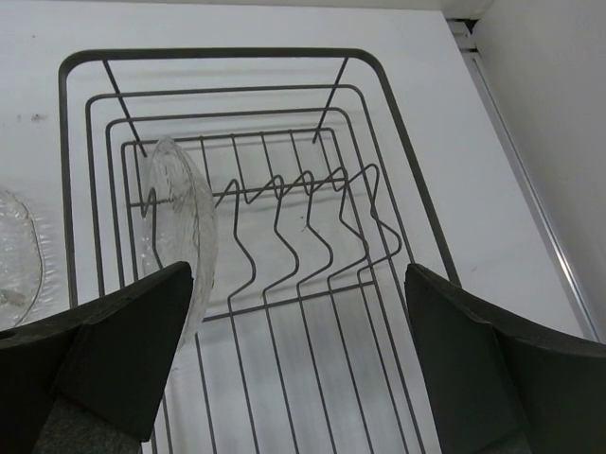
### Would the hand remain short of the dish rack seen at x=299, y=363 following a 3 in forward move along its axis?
no

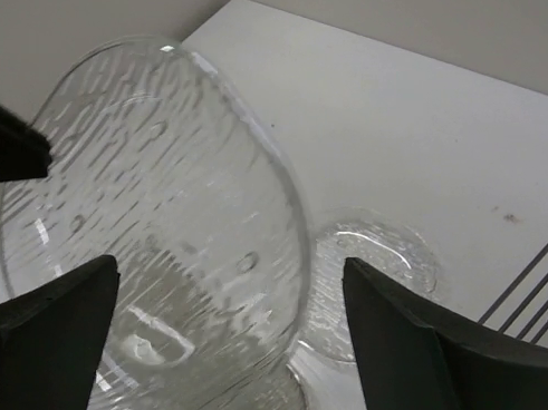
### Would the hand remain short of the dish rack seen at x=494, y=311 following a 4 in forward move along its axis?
no

